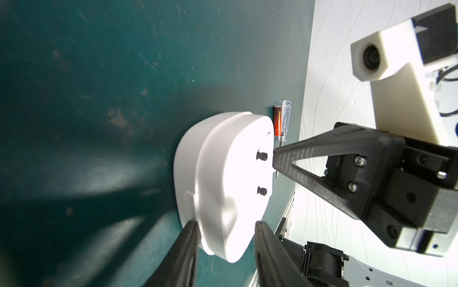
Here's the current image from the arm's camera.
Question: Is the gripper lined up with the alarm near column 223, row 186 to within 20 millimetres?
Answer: no

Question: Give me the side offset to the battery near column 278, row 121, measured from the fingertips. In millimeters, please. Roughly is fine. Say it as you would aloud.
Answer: eighty-five millimetres to the right

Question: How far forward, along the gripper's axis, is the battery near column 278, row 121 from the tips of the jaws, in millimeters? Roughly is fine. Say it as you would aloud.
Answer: one hundred ninety millimetres

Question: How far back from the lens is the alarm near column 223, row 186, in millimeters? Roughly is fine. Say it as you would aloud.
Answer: eighty-two millimetres

